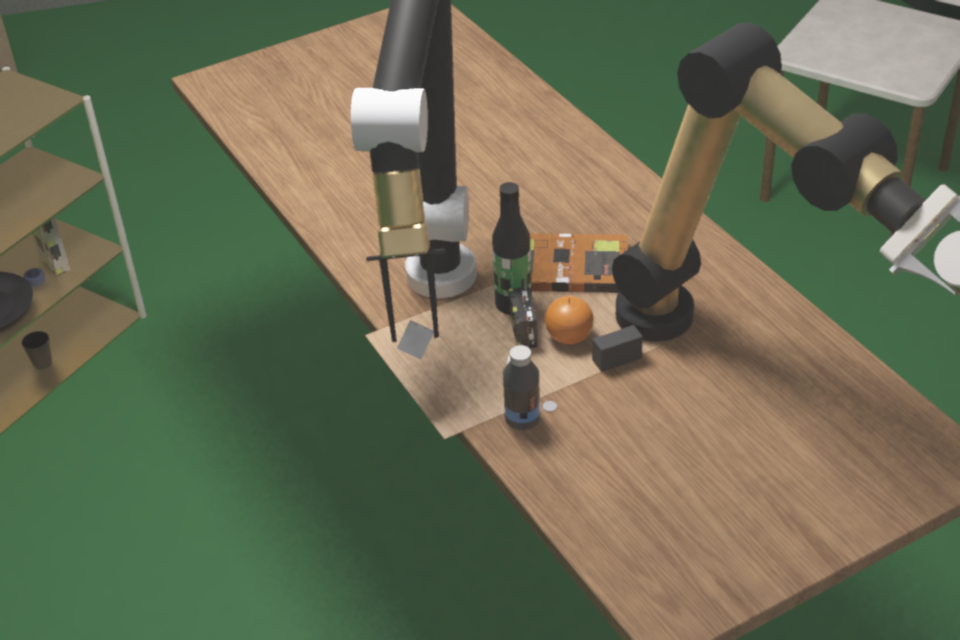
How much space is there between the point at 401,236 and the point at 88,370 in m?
1.842

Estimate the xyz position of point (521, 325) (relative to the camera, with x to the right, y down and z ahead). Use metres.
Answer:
(0.064, 0.008, 2.246)

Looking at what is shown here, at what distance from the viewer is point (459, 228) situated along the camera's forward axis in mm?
2297

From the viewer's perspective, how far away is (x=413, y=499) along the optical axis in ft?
10.821

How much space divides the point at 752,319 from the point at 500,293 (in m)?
0.402

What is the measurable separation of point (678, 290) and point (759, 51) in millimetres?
517

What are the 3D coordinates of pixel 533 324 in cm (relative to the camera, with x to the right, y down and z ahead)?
(8.3, 0.7, 224.8)

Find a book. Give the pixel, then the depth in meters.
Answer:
[575,262], 2.405 meters

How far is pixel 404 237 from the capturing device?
207.3cm

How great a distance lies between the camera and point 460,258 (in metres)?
2.398

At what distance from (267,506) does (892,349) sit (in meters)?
1.573

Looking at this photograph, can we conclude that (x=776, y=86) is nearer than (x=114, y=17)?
Yes

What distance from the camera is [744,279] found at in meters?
2.385

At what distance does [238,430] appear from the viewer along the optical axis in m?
3.489

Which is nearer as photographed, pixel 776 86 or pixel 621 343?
pixel 776 86

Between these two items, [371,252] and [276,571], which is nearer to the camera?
[371,252]

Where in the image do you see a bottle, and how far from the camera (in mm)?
(521, 390), 2093 mm

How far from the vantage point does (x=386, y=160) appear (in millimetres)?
2045

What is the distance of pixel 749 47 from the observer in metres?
1.897
